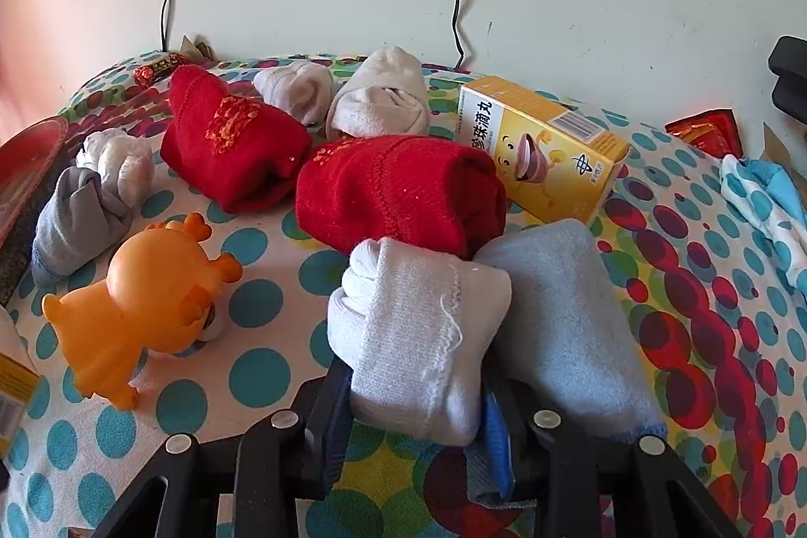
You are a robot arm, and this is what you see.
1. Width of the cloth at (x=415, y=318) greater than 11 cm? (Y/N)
N
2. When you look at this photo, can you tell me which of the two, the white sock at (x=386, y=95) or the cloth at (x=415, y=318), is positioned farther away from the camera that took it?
the white sock
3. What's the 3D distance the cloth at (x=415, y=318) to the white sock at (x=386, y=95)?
11.9 cm
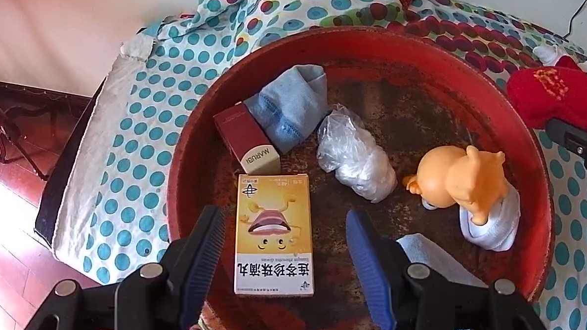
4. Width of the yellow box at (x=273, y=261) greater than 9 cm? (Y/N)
N
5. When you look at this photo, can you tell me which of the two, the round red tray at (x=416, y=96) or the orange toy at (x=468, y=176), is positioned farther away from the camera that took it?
the round red tray
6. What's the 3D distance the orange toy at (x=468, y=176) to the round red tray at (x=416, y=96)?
13.9 cm
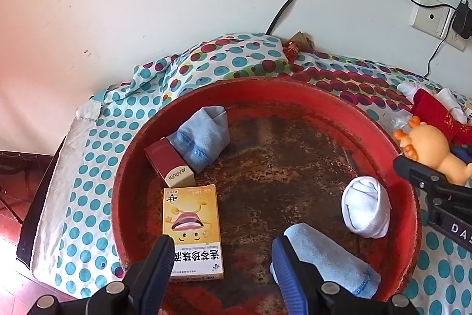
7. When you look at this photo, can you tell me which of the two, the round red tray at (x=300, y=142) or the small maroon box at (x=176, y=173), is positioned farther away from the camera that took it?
the round red tray
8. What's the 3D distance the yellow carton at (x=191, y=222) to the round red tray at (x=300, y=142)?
17.2 cm
